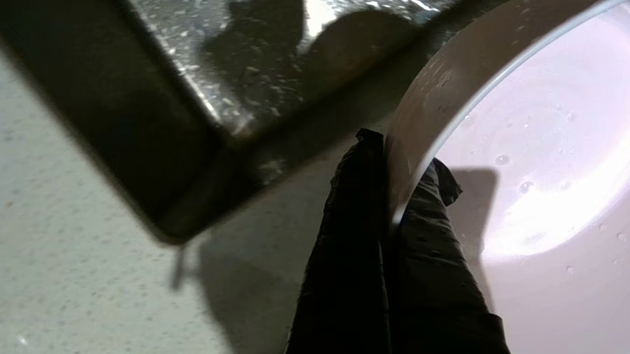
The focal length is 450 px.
depth to the surface at (x=142, y=50) (meters) = 0.452
line length the surface at (x=302, y=77) to the surface at (x=142, y=50) (meters) = 0.159
the surface at (x=289, y=59) → the surface at (x=213, y=8) length (meters) = 0.089
range to the surface at (x=314, y=175) (meters) = 0.271
the surface at (x=314, y=175) ↔ the surface at (x=321, y=41) distance (meters) = 0.235
depth to the surface at (x=289, y=59) (meters) = 0.469
lens-to-surface at (x=302, y=77) distance (meters) = 0.472
